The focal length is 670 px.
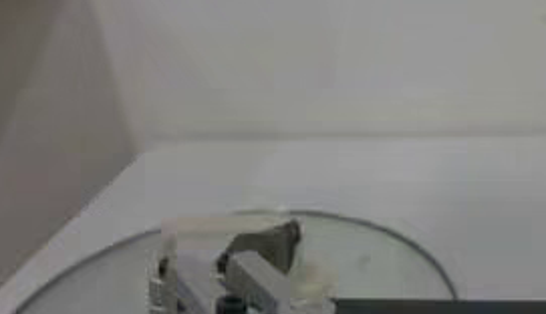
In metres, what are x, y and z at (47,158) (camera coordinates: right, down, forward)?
(-0.258, -0.002, 0.849)

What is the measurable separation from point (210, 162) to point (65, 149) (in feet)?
0.709

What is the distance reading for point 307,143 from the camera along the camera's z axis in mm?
737

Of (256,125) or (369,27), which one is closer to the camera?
(369,27)

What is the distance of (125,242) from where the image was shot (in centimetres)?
58.3

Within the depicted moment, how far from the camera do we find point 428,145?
700 mm

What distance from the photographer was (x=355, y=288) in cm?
47.3

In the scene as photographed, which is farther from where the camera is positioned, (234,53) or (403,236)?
(234,53)

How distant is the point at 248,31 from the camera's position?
29.04 inches

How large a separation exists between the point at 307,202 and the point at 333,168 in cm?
7.8

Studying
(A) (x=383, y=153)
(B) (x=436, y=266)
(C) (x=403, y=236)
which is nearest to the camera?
(B) (x=436, y=266)

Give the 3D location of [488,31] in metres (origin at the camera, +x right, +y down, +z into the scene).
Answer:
(0.232, -0.134, 0.681)

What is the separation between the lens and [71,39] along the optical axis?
0.785m

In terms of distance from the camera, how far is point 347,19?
0.709 m

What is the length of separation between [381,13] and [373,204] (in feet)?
0.743

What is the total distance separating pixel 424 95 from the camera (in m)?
0.722

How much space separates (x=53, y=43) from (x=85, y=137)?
0.115m

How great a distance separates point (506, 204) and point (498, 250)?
0.081 metres

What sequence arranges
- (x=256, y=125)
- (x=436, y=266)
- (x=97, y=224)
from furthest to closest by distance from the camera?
(x=256, y=125) → (x=97, y=224) → (x=436, y=266)

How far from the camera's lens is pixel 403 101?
0.729 metres

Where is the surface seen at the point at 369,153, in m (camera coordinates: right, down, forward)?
(0.102, -0.003, 0.696)

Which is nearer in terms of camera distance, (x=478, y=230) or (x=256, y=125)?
(x=478, y=230)

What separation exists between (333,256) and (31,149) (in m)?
0.473
